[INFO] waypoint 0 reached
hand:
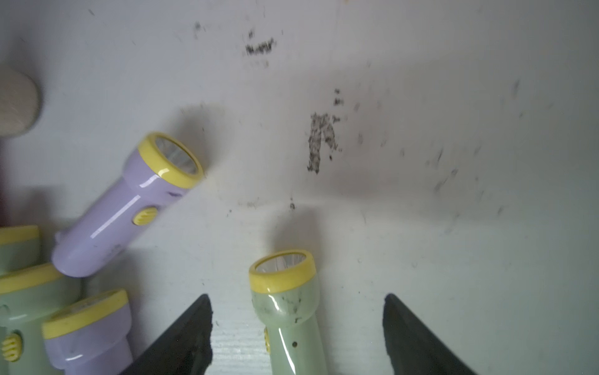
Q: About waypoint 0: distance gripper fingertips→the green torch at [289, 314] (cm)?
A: ~4.4 cm
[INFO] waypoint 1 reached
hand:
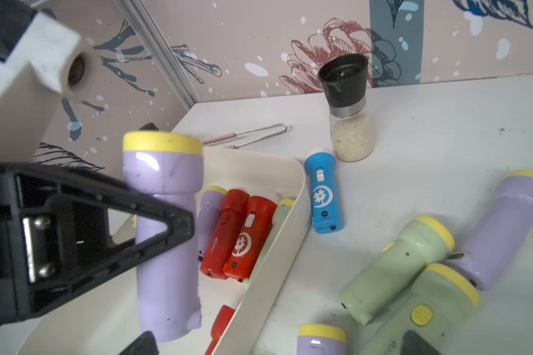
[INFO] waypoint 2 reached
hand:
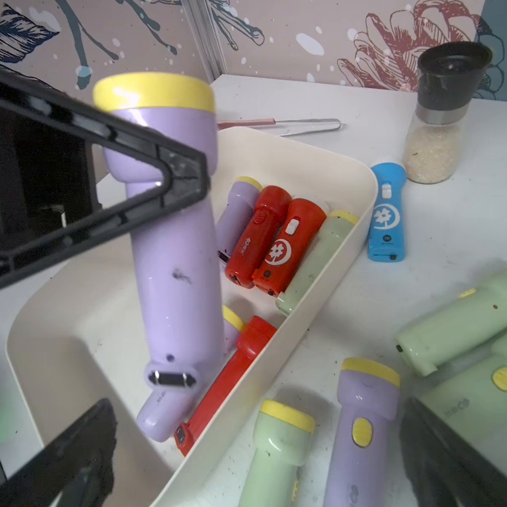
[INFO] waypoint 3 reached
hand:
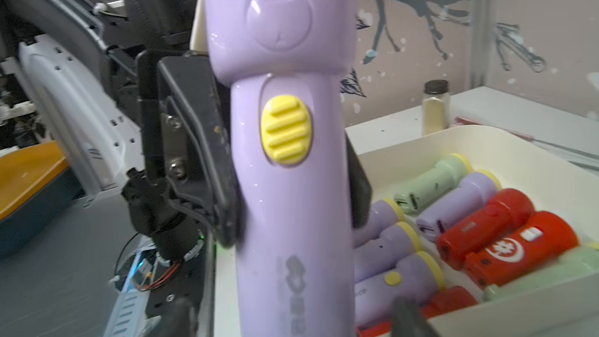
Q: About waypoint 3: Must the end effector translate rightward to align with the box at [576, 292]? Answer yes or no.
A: yes
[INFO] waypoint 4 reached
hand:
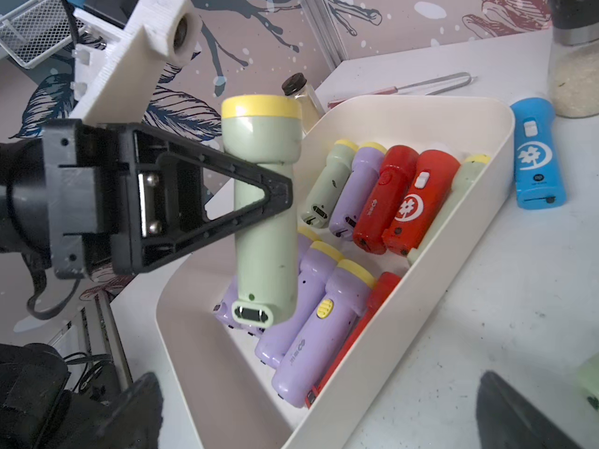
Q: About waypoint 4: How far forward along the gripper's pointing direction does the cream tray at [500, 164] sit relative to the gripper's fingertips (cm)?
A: ~19.2 cm
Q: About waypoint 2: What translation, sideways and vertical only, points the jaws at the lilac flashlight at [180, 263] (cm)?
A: left: 2.9 cm and up: 3.8 cm
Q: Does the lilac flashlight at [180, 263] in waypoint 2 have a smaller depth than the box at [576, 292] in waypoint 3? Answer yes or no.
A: yes
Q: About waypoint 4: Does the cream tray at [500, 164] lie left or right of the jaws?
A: right
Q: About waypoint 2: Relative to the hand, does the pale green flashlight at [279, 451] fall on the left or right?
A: right
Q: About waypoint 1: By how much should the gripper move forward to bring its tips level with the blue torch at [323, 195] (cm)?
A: ~23.3 cm
